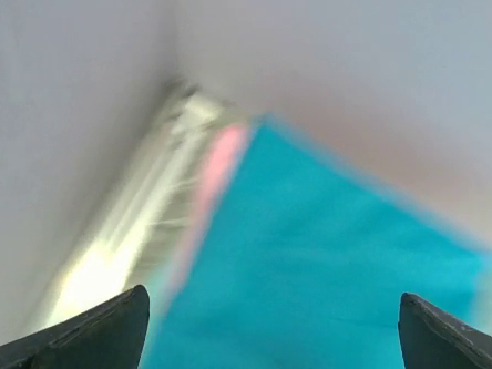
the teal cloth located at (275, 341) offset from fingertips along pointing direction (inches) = 2.6
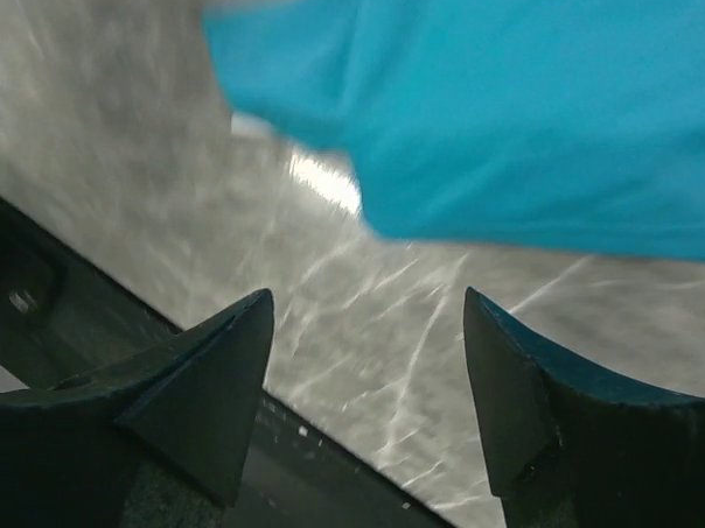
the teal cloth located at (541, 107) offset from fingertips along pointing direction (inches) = 3.0
